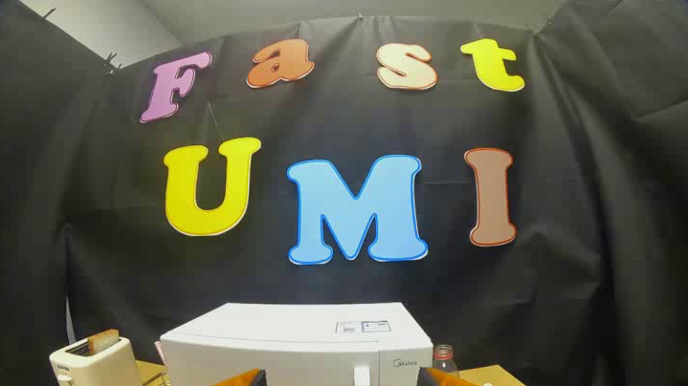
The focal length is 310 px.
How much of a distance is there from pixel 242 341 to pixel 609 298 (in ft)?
3.060

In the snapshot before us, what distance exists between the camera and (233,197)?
82.7 centimetres

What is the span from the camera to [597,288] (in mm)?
624

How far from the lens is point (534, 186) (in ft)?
2.513

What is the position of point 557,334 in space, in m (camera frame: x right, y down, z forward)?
(0.590, 0.409, 0.624)

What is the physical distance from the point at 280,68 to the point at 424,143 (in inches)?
21.31

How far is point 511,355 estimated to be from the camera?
645 mm

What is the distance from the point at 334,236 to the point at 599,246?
756mm

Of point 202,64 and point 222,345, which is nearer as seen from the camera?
point 222,345

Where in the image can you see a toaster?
(94, 376)

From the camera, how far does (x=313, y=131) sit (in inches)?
34.00

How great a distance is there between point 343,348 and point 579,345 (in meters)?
0.755

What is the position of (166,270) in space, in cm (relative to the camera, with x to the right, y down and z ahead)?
(-51.4, 23.2, 77.1)

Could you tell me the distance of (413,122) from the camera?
845mm

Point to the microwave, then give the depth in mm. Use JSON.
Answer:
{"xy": [301, 376], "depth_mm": 329}

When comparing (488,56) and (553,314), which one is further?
(488,56)

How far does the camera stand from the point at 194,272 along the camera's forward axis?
0.772 m

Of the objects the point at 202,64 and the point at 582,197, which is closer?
the point at 582,197

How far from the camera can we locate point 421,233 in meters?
0.758
